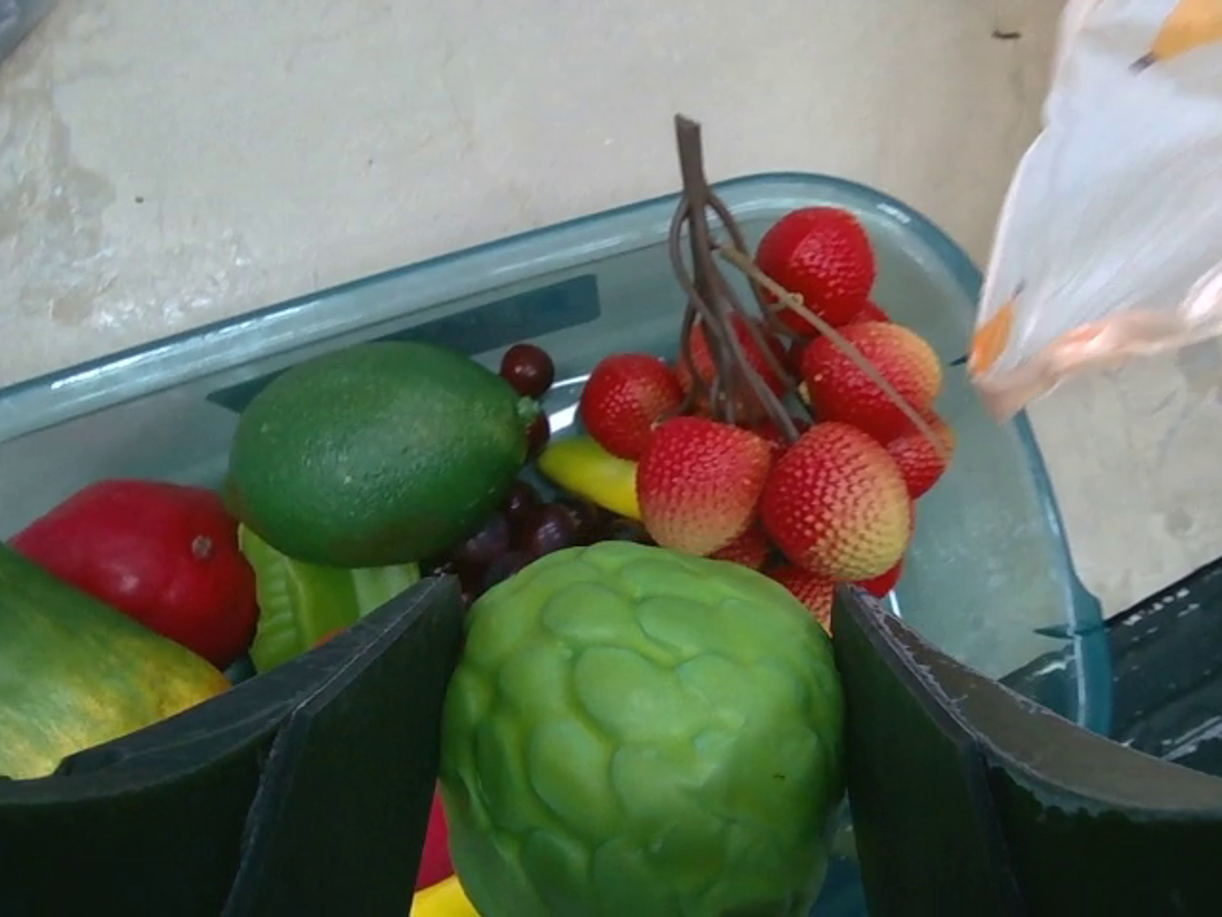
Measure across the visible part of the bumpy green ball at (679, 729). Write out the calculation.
True size ≈ 6.0 cm
Edge pixels: (443, 729), (842, 729)
Size in the image = 842 - 443 = 399 px
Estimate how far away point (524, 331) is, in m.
0.282
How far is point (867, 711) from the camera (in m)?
0.115
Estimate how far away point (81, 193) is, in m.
0.300
